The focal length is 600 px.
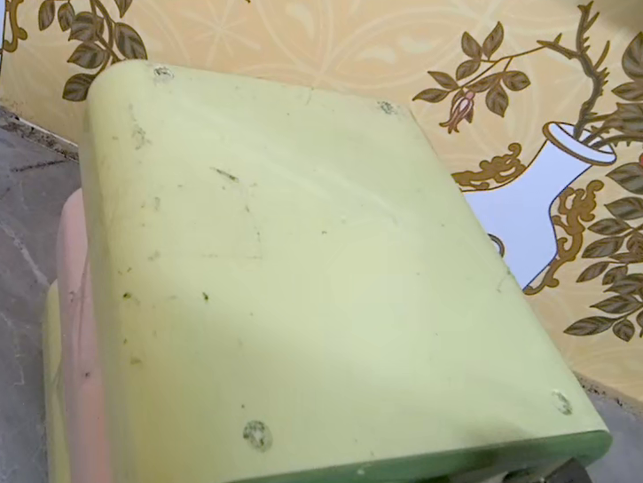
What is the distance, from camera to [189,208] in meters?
0.228

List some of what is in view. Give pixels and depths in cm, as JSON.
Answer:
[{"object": "pale yellow-green cabinet", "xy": [281, 278], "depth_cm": 22.8}]

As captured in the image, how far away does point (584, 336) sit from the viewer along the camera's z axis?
667mm

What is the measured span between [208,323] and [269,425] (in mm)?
37

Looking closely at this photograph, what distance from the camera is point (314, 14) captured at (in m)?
0.480

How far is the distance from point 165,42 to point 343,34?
0.500 feet

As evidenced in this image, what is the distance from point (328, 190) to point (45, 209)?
31.8 cm

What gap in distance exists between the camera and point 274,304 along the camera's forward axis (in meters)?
0.217

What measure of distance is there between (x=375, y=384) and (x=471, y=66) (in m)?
0.348

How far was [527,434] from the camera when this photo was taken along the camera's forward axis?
0.776 feet

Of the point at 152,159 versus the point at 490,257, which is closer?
the point at 152,159

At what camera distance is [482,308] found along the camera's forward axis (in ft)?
0.896

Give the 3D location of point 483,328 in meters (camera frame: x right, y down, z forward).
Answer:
(0.064, 0.033, 0.264)

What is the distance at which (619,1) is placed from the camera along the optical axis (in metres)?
0.466

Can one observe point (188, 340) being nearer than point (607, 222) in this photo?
Yes

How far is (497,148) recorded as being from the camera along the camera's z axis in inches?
21.39

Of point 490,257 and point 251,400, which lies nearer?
point 251,400

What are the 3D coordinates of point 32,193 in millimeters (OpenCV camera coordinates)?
(-254, -39, 485)
